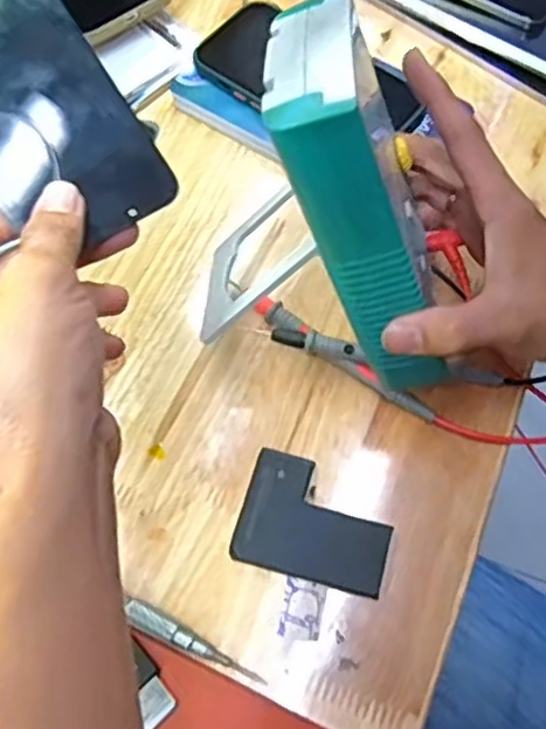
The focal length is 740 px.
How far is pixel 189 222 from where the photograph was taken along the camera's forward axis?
0.462 metres

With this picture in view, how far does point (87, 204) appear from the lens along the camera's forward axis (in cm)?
30.9

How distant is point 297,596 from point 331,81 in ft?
0.803

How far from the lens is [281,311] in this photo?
0.427 m

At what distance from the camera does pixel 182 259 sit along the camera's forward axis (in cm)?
45.2

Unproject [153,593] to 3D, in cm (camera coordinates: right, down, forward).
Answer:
(-5.6, 11.0, 38.1)

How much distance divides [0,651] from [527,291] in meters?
0.247

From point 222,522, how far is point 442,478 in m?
0.116

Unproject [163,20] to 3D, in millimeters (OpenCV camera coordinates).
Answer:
(-80, -250, 529)

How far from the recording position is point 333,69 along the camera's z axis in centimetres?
26.9

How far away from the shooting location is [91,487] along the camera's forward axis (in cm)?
25.1

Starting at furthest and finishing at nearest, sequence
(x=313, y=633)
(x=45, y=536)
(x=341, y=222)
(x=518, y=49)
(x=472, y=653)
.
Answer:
1. (x=472, y=653)
2. (x=518, y=49)
3. (x=313, y=633)
4. (x=341, y=222)
5. (x=45, y=536)

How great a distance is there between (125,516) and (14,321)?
0.177 m

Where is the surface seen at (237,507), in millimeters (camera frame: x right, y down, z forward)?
(-17, 72, 393)

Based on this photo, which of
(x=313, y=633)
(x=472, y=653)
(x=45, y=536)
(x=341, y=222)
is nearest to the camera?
(x=45, y=536)

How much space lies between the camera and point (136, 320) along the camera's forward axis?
1.453ft

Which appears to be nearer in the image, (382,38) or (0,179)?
(0,179)

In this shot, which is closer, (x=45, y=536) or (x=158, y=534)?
(x=45, y=536)

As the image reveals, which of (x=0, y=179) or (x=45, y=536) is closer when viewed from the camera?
(x=45, y=536)

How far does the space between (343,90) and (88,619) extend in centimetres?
19.4

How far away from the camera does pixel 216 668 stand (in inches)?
14.38

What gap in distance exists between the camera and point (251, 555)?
38.2cm

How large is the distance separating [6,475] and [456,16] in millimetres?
441
